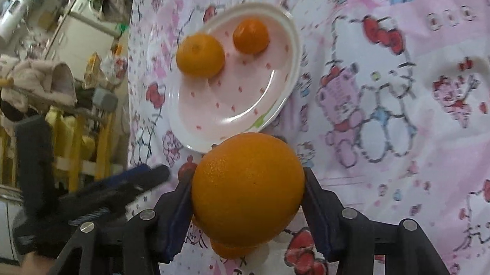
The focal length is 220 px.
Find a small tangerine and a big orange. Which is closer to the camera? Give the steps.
Small tangerine: at (250, 36), depth ≈ 23.1 cm
Big orange: at (248, 190), depth ≈ 8.9 cm
Comparison: 8.9 < 23.1
Closer to the camera: big orange
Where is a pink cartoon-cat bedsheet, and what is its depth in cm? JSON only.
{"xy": [414, 32], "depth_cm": 14.6}
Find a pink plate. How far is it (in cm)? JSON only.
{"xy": [204, 130], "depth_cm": 25.7}
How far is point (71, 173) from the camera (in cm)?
119.0
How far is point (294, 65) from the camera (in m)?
0.195
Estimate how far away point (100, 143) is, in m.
1.300
